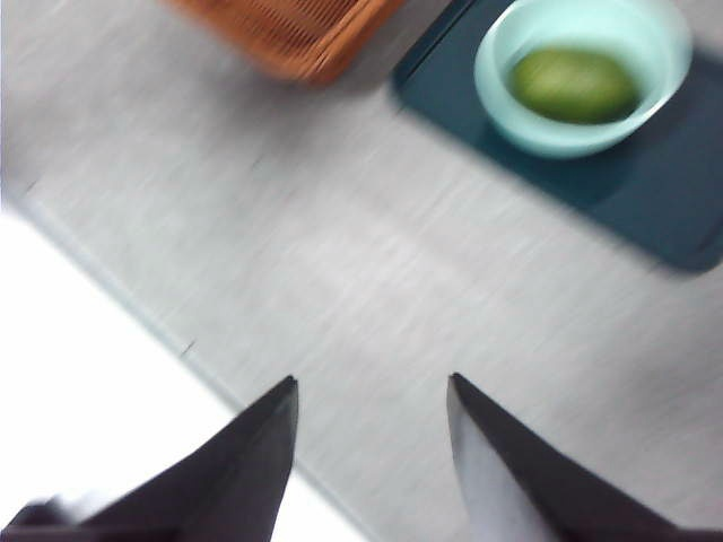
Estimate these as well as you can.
Question: I'm wondering how far the bowl at x=545, y=138 is from point x=454, y=107.
Answer: Best guess: 9.2 centimeters.

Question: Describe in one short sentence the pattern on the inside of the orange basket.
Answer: The inside of the orange basket has a pattern of parallel ridges or slats.

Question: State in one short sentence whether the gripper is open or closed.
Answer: The gripper is open.

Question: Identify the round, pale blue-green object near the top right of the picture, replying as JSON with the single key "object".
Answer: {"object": "bowl"}

Question: Which is the closer of the two, point x=384, y=113 or point x=626, y=444?
Answer: It's point x=626, y=444.

Question: Along the viewing direction, how far away is the bowl at x=545, y=138?
Answer: Close to 32.6 centimeters.

Question: Depth estimate for point x=515, y=142, please.
Answer: I'd estimate 36.9 centimeters.

